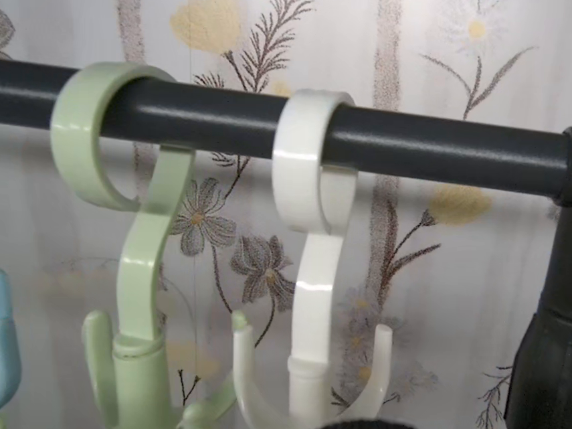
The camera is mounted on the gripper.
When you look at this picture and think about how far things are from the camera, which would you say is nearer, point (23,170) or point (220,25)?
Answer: point (220,25)
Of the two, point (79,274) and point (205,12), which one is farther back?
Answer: point (79,274)
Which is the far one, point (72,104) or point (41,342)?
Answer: point (41,342)
